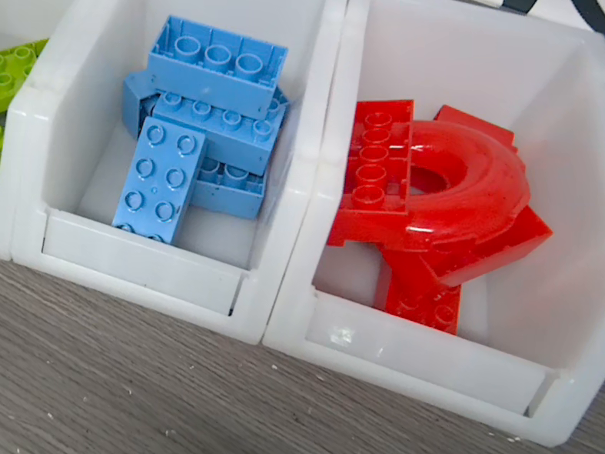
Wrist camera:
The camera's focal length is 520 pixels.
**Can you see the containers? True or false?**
true

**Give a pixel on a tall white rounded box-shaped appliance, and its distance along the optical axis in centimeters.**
I don't see any tall white rounded box-shaped appliance in this image.

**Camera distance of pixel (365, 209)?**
24.8 cm

